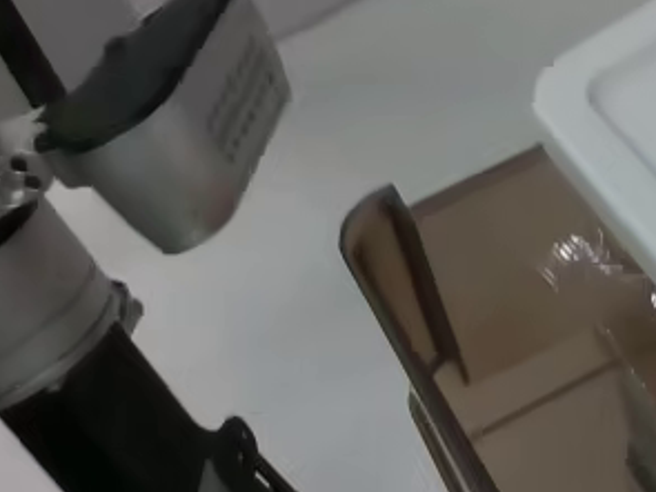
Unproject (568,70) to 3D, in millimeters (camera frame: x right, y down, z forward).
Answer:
(65, -48, 372)

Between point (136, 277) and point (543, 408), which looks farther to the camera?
point (136, 277)

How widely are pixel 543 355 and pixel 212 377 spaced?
0.33m

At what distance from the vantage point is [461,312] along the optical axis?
40.0 cm

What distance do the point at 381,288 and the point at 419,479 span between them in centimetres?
27.3

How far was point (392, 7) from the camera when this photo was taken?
86.8cm

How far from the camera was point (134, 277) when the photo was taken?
77.2 centimetres

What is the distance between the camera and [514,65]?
79.9 centimetres

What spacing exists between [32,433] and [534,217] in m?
0.17

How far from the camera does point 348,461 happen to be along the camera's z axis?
0.65m

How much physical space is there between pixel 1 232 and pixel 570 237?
165 mm

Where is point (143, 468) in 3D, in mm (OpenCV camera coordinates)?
(-59, 71, 443)

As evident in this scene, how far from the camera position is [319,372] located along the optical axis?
690 millimetres

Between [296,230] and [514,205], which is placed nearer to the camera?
[514,205]

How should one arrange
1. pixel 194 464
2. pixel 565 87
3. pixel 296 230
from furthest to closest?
pixel 296 230 → pixel 194 464 → pixel 565 87

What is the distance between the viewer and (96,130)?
15.49 inches

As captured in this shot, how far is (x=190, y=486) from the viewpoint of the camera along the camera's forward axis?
17.84 inches

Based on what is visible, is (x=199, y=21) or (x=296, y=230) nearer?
(x=199, y=21)

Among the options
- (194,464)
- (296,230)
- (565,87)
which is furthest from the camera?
(296,230)

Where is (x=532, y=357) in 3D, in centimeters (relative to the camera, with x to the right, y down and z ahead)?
(6.0, 3.3, 40.6)

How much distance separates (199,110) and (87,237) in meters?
0.41

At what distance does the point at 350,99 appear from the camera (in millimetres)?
822

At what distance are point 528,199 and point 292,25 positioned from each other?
54.4 centimetres
